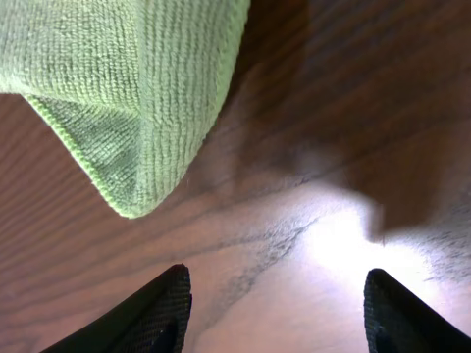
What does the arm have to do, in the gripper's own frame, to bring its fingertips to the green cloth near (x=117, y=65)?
Shift 2.0 in left, 2.4 in up and 1.4 in forward.
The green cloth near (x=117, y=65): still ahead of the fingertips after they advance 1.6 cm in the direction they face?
yes
